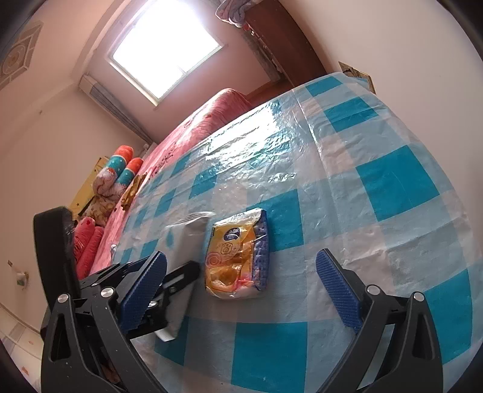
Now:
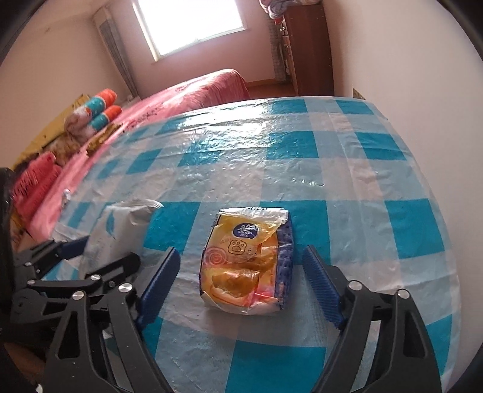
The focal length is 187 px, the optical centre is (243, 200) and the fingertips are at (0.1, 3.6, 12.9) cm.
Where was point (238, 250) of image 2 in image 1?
[227, 250]
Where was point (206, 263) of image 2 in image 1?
[207, 265]
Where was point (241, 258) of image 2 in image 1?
[229, 255]
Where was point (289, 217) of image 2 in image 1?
[262, 214]
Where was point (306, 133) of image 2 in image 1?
[280, 132]
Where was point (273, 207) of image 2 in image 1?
[251, 209]
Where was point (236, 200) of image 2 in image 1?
[229, 212]
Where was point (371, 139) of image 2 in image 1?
[339, 110]
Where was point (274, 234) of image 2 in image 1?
[252, 231]
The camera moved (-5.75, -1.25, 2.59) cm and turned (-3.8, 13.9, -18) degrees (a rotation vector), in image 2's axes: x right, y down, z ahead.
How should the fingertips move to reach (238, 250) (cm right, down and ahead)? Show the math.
Match in image 1: (227, 250)
Lens distortion: small
Without the rotation = (227, 250) rotated by (3.8, -13.9, 18) degrees = (167, 225)
Shift in x = 167 - 238 = -71 px
Pixels from centre = 167 - 243 = -76 px
Depth = (focal length · move right - pixels from centre · move ahead) / shift = (187 · (-5.75) - (-76) · 2.59) / (-71) = (-1075.25 - (-196.84)) / (-71) = -878.41 / (-71) = 12.4 cm
Right of the camera = (x - centre x) · depth / focal length = (238 - 243) · 12.4 / 187 = -0.3 cm
Down from the camera = (y - centre y) · depth / focal length = (250 - 200) · 12.4 / 187 = 3.3 cm
From the fingertips = (right, down, depth) - fingertips = (-0.3, 3.3, 12.4) - (0.1, 3.6, 12.9) = (-0.4, -0.3, -0.5) cm
Between the fingers? yes
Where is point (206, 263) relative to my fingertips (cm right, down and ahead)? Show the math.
Match in image 1: (207, 265)
Lens distortion: small
Without the rotation = (207, 265) rotated by (3.8, -13.9, 18) degrees = (140, 234)
Shift in x = 140 - 206 = -66 px
Pixels from centre = 140 - 243 = -103 px
Depth = (focal length · move right - pixels from centre · move ahead) / shift = (187 · (-5.75) - (-103) · 2.59) / (-66) = (-1075.25 - (-266.77)) / (-66) = -808.48 / (-66) = 12.2 cm
Right of the camera ≈ -2.5 cm
Down from the camera ≈ 4.4 cm
From the fingertips = (right, down, depth) - fingertips = (-2.5, 4.4, 12.2) - (0.1, 3.6, 12.9) = (-2.6, 0.8, -0.7) cm
Between the fingers? maybe
